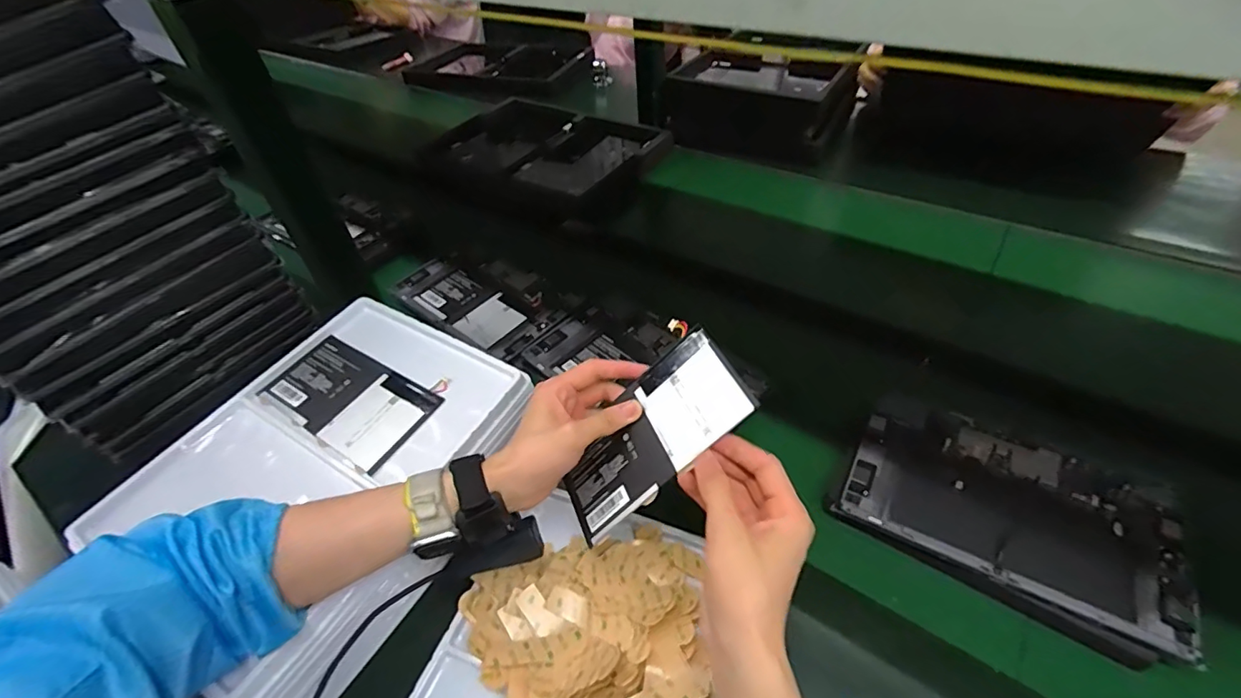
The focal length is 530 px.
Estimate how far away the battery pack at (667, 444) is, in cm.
41.6
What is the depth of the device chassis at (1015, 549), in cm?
48.1
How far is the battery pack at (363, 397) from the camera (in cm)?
52.0
